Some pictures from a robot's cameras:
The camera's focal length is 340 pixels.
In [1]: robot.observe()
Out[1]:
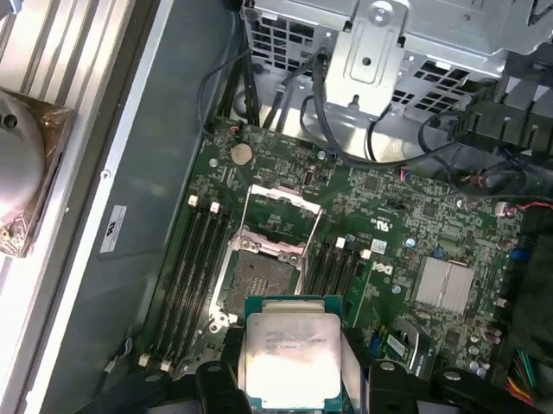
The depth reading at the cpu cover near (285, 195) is 0.316 metres.
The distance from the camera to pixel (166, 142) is 0.246 metres.
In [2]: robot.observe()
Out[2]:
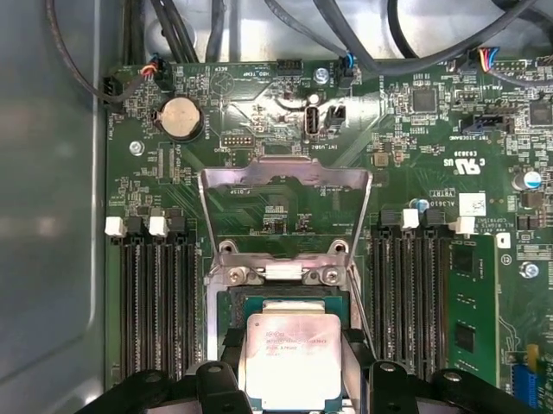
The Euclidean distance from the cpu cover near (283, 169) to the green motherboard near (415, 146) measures 0.067 metres.
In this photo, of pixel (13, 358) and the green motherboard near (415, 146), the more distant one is the green motherboard near (415, 146).
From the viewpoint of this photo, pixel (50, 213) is 0.137 metres away.
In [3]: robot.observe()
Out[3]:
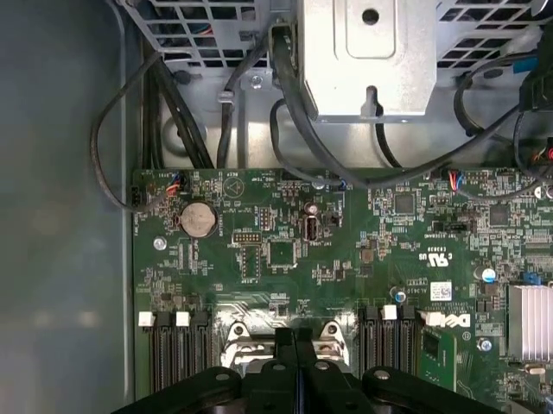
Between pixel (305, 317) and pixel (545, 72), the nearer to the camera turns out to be pixel (545, 72).
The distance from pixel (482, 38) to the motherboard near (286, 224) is 0.142 metres.
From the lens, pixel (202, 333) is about 0.201 metres away.
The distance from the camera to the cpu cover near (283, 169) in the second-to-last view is 0.172 metres.
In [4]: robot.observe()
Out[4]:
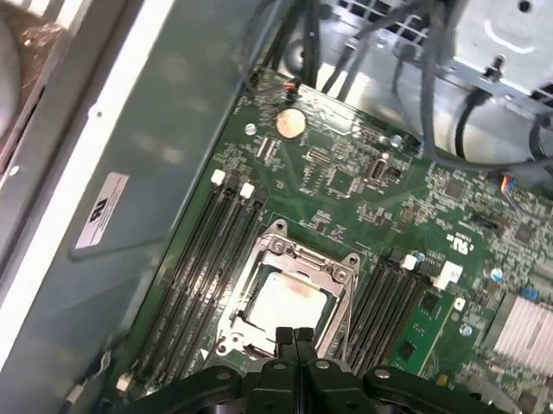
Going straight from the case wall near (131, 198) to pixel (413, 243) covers 0.184 metres.
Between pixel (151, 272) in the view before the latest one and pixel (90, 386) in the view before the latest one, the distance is 0.065 metres.
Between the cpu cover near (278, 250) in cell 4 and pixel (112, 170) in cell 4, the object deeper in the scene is the cpu cover near (278, 250) in cell 4.
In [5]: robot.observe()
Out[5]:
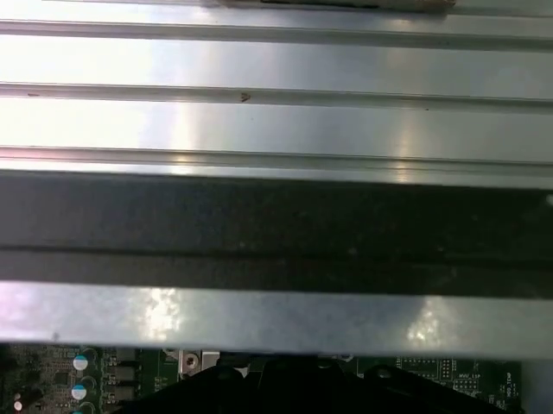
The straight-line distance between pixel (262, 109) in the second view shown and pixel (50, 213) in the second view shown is 0.106 metres.
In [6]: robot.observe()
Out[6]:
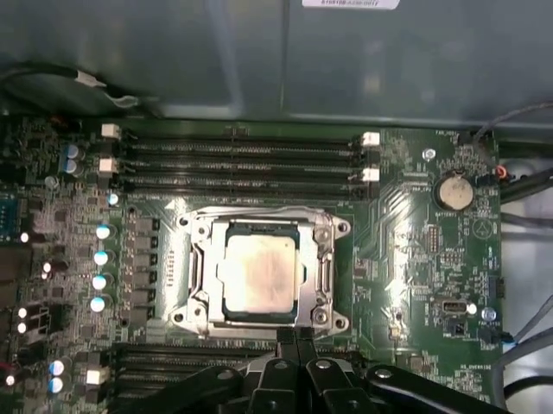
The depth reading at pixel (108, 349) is 0.195 metres.
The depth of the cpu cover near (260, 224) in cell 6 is 0.199 metres.
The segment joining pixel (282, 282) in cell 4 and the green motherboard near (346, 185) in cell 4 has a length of 0.080 metres.
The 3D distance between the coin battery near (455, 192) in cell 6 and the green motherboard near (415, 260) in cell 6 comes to 0.046 metres.
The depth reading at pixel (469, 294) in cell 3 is 0.206 metres.
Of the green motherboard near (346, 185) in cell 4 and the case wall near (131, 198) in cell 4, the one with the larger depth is the green motherboard.
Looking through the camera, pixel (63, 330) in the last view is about 0.198 metres away.
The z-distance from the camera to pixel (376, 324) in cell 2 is 0.166 metres.
